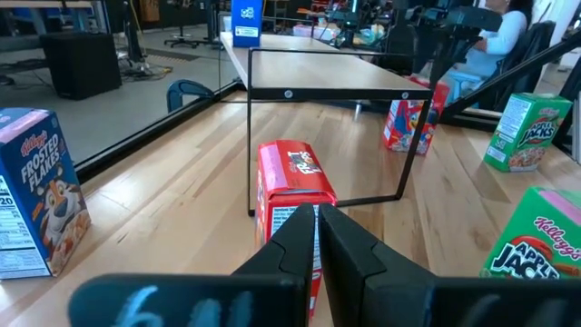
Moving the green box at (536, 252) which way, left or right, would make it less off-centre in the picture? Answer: left
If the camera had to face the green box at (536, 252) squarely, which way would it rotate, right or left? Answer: right
